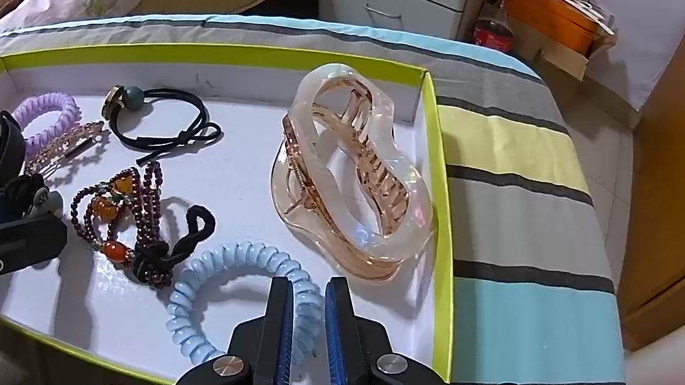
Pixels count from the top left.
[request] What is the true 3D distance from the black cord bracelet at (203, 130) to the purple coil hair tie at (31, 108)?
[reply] Just about 13 cm.
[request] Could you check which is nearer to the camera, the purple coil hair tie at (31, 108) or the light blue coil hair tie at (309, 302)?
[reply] The light blue coil hair tie, I think.
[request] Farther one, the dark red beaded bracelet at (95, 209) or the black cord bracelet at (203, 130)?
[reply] The black cord bracelet.
